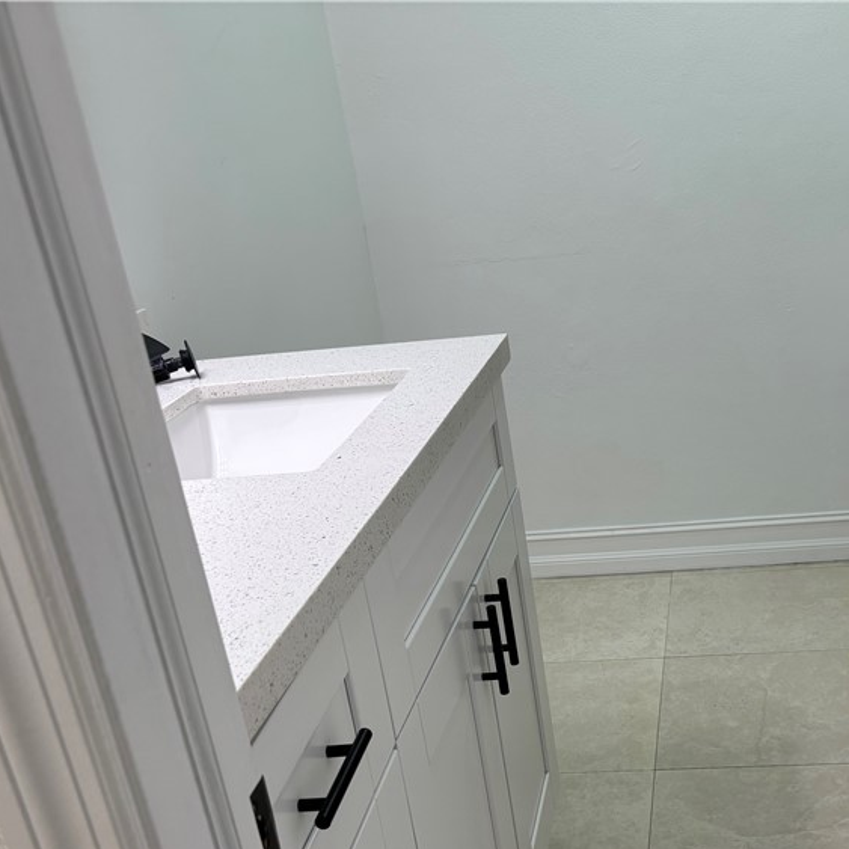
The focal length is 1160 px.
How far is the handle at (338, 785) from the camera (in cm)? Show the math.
Endpoints: (364, 727), (316, 828)
Real size ~ 8.9 cm
Size in the image = sqrt((364 - 316)**2 + (828 - 727)**2) = 112 px
Distance = focal length * real size / size in the image = 1160 * 8.9 / 112 = 92.2 cm
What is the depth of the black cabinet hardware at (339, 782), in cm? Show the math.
Endpoints: (364, 727), (314, 827)
Real size ~ 8.9 cm
Size in the image = sqrt((364 - 314)**2 + (827 - 727)**2) = 112 px
Distance = focal length * real size / size in the image = 1160 * 8.9 / 112 = 92.2 cm
